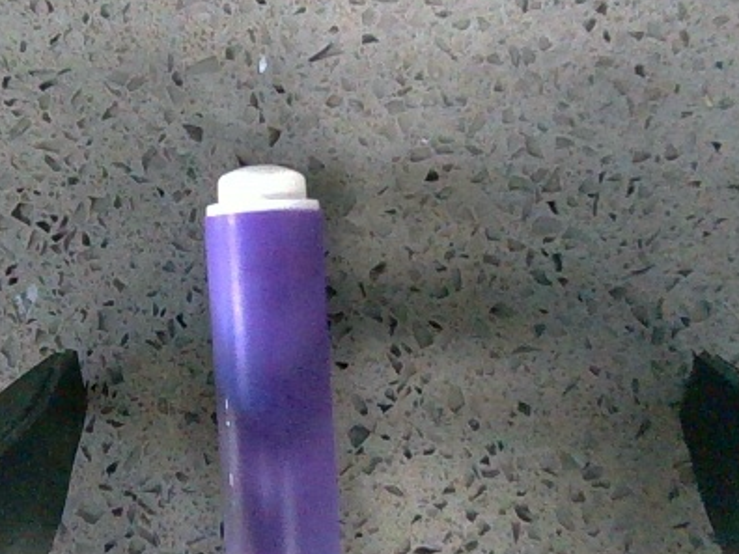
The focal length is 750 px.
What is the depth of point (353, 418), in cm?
10.3
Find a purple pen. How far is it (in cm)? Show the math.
Location: (265, 262)
Edge pixels: (220, 419), (331, 413)
Size in the image = sqrt((331 - 220)^2 + (419 - 413)^2) = 111 px
Physical size: about 1.4 cm
Distance = focal length * physical size / size in the image = 750 * 1.4 / 111 = 9.5 cm
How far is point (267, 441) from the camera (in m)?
0.093
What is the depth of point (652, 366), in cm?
10.2
